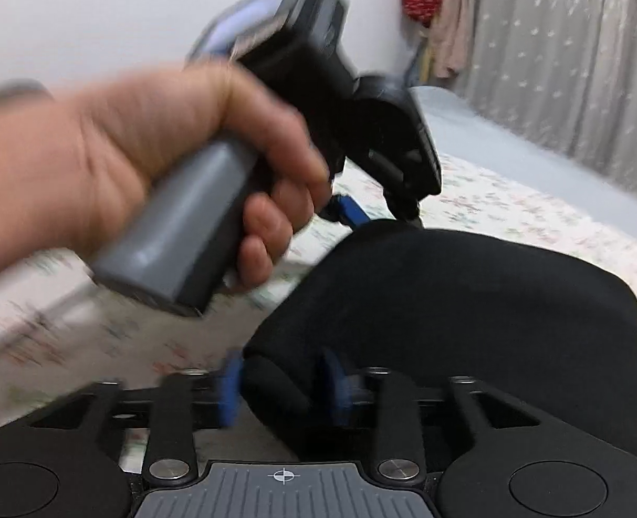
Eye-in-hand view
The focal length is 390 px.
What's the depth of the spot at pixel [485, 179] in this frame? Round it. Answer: 62 cm
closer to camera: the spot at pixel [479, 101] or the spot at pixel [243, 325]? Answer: the spot at pixel [243, 325]
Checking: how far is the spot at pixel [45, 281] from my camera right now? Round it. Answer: 25 cm
